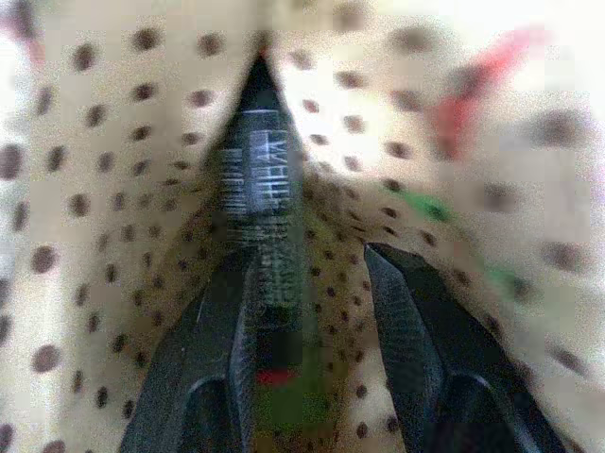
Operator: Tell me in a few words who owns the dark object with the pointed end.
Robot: The photo can't show that.
Operator: How much distance separates the camera from the dark marker at pixel (x=264, y=190)?
Robot: 10.4 centimeters
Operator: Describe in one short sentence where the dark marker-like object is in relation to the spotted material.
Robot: The dark marker-like object is lying on the pale material with dark spots.
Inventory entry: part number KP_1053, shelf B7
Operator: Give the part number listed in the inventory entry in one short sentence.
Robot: The part number is KP_1053.
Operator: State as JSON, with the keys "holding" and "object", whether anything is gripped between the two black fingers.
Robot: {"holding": false, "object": null}
